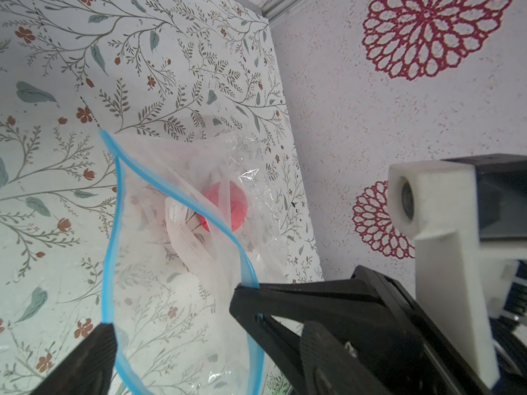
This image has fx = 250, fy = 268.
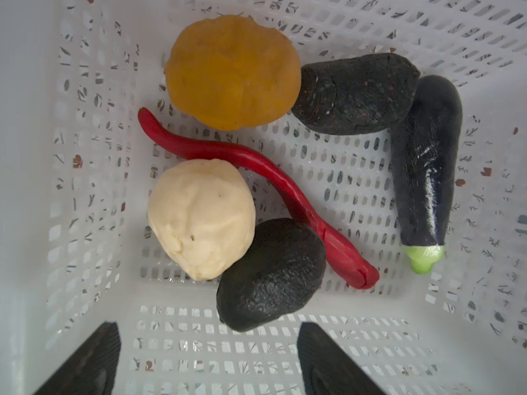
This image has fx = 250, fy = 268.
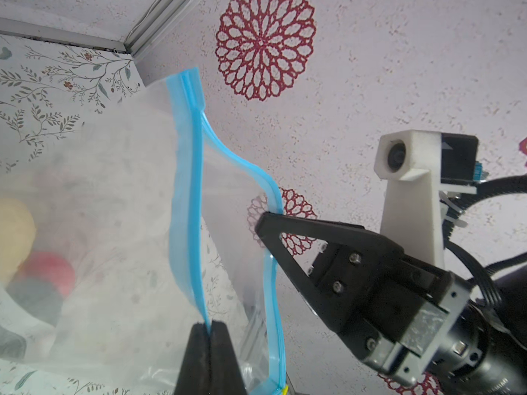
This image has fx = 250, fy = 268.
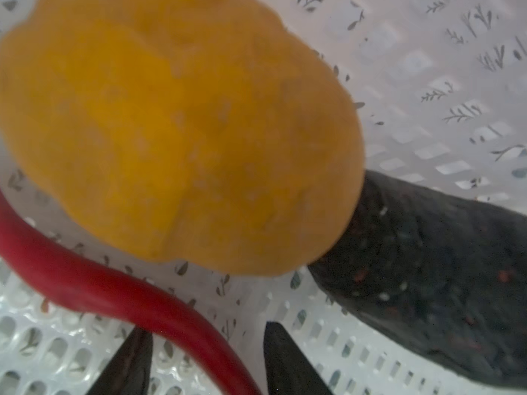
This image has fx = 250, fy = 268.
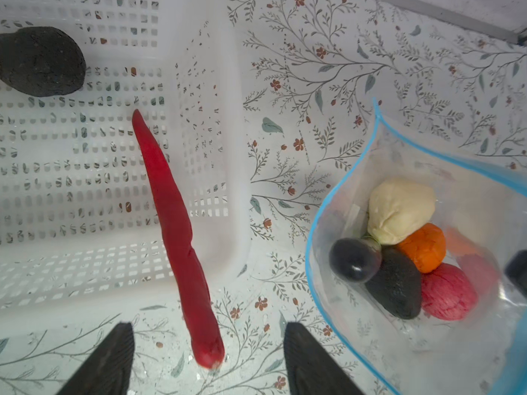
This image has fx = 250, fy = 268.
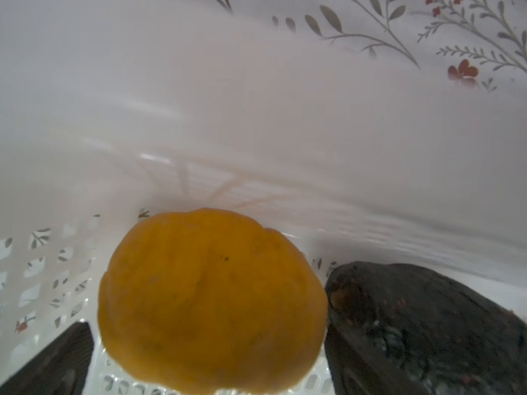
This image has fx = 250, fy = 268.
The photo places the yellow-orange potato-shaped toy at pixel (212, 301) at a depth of 7.7 centimeters.
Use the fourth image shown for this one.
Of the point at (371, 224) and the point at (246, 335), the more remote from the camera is the point at (246, 335).
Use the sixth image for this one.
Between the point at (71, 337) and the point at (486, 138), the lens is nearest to the point at (71, 337).
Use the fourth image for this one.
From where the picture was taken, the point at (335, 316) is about 12.9 centimeters away.
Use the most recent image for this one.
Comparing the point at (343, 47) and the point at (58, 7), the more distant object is the point at (343, 47).
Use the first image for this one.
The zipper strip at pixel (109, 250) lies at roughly 22.0 centimeters from the camera.
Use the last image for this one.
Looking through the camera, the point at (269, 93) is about 13.3 centimeters away.
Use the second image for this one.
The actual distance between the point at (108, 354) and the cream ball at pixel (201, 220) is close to 7.4 centimeters.
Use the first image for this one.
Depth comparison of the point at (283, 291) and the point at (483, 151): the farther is the point at (483, 151).
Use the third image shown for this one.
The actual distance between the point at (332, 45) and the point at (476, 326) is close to 44.8 centimeters.
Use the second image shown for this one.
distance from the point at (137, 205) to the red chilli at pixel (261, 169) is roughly 10.3 centimeters
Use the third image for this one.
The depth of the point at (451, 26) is 44.5 centimeters.
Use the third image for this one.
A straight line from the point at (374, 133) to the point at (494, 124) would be 15.5 centimeters long.
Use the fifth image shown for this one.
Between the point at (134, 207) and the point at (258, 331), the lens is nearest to the point at (134, 207).
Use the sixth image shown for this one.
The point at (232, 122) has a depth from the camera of 12.9 centimeters.
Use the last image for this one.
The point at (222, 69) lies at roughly 12.5 centimeters from the camera.
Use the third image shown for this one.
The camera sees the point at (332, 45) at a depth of 49.2 centimeters.
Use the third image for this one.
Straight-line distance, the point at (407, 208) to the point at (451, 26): 38.6 centimeters.
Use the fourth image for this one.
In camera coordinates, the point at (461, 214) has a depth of 8.4 centimeters.
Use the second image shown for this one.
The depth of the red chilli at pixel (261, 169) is 19.8 centimeters.
